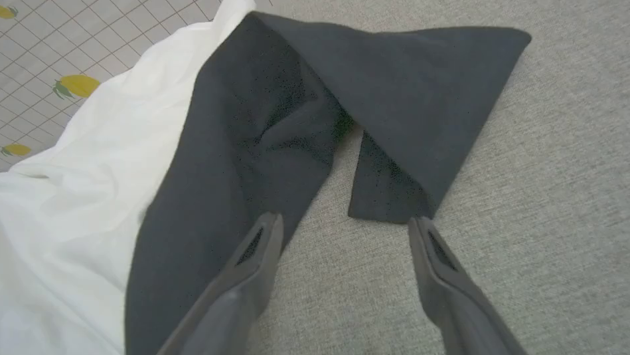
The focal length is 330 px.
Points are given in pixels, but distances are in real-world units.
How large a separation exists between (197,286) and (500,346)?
0.114 m

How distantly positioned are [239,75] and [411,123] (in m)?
0.099

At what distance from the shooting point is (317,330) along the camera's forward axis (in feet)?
0.457

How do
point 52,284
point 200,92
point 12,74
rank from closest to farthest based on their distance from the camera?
point 200,92, point 52,284, point 12,74

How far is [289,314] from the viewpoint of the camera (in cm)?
14.7

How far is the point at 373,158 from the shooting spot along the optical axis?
0.161 metres

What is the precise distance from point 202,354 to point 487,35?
0.179 meters

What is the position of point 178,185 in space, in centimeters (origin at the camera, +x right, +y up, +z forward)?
(-6.1, -0.4, 14.9)

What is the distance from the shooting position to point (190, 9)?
29.90 inches

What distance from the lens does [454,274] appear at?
0.261 ft

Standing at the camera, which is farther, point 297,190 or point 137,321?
point 297,190

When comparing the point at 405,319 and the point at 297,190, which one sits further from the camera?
the point at 297,190

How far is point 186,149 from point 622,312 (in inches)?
7.29

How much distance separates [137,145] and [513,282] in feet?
0.874

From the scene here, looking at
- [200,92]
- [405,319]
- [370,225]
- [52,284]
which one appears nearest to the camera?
[405,319]

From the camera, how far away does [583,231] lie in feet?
0.389

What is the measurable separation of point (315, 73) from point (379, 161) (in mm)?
52

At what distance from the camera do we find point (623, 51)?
0.147 m

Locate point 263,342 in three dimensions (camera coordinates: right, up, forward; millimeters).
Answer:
(-23, -74, 145)

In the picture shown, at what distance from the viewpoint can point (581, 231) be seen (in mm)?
118

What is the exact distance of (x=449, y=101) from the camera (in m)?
0.147

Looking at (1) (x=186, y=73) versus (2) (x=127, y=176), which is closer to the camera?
(2) (x=127, y=176)

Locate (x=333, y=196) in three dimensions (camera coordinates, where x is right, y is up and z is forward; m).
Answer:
(0.010, -0.010, 0.167)
